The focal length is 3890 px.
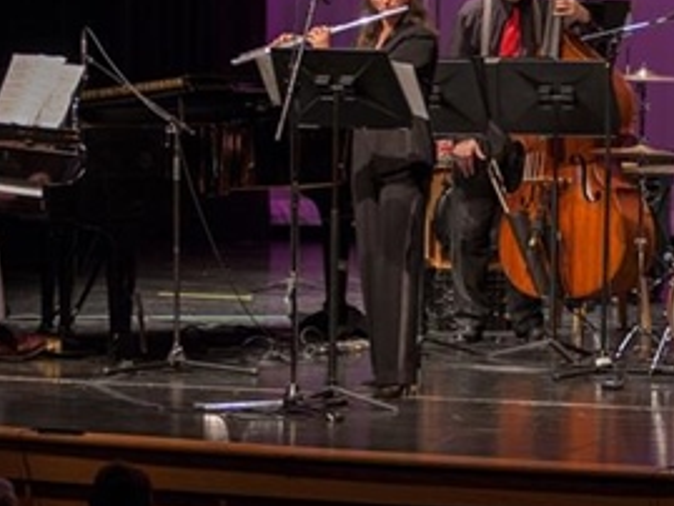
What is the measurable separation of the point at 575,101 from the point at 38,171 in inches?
94.9

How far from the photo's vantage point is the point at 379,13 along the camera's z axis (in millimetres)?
14195

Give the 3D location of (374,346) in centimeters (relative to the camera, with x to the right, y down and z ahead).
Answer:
(14, 35, 1457)

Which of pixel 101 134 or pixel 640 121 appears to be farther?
pixel 640 121

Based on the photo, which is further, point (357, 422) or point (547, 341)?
point (547, 341)

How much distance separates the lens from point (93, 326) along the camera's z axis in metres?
18.2

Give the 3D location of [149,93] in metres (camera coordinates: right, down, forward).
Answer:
(-0.75, -0.64, 15.59)

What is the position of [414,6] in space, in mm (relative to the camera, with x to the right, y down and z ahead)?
(286, -908, 14288)

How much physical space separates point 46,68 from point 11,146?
48cm

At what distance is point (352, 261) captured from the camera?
76.9ft

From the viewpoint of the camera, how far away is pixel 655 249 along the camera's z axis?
17.3m

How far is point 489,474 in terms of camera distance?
37.9 ft

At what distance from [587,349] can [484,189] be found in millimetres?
1077

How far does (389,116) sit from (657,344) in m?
4.47

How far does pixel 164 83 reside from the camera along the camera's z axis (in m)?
15.5

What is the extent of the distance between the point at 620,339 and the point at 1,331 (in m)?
3.03

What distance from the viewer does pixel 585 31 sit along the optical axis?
18997 mm

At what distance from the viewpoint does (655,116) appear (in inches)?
968

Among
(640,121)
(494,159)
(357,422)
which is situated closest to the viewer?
(357,422)

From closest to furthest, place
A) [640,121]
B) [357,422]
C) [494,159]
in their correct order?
[357,422] < [494,159] < [640,121]

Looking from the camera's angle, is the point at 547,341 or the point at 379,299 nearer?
the point at 379,299

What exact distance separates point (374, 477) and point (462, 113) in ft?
12.6

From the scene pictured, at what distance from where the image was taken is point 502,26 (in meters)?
17.6
